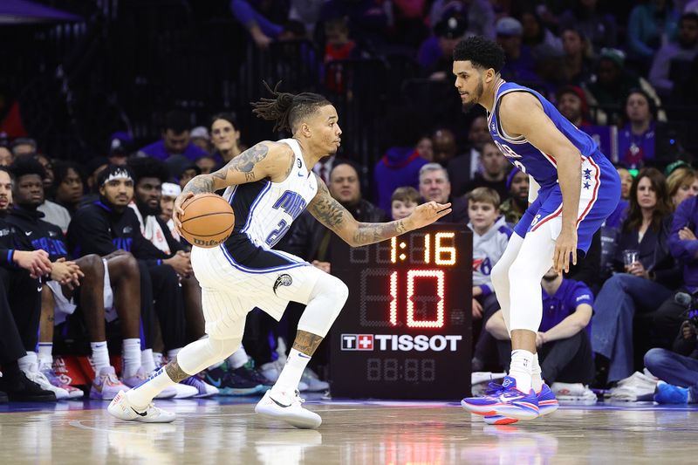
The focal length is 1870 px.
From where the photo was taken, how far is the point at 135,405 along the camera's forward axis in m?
10.5

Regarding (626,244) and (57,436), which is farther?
(626,244)

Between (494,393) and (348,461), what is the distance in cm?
256

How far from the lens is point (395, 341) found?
14.2 meters

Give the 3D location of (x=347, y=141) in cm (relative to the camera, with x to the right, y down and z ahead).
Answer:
(-2, -105, 2162)

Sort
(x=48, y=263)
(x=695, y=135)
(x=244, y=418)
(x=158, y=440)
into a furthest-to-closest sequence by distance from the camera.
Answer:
(x=695, y=135), (x=48, y=263), (x=244, y=418), (x=158, y=440)

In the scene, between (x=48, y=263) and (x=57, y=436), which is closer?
(x=57, y=436)

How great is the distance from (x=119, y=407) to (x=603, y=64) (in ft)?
42.4

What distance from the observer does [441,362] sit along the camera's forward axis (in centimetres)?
1424

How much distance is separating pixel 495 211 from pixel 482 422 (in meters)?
5.30

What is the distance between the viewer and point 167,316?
15.2 metres

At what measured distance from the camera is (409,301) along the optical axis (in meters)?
14.2

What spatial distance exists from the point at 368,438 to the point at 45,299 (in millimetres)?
5391

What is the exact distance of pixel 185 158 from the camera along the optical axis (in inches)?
713

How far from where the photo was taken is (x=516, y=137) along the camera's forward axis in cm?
1069

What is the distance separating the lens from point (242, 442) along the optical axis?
30.1 ft

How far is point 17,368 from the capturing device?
13646 millimetres

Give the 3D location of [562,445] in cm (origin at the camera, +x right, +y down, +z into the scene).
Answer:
(104, 104, 914)

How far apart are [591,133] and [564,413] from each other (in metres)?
7.84

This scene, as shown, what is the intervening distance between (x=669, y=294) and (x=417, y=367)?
2.73 meters

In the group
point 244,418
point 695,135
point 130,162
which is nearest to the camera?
point 244,418

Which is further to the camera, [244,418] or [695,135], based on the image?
[695,135]

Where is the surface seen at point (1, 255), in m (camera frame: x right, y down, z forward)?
(-2.53, 0.17, 13.58)
